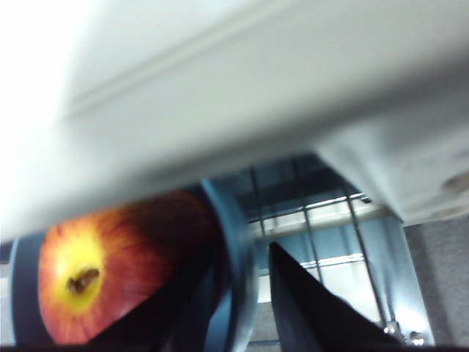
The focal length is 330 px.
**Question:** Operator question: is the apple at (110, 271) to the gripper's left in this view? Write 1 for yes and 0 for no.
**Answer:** 1

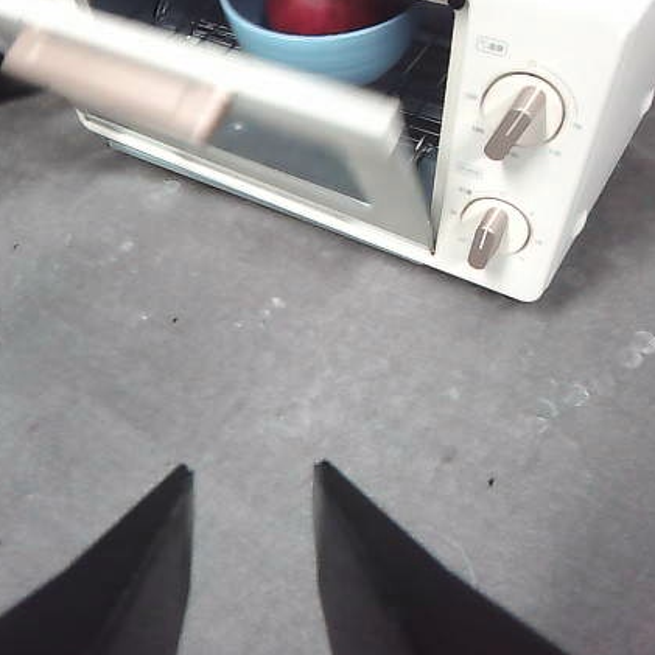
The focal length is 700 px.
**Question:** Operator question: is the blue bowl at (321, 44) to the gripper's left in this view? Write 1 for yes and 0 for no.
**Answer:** 0

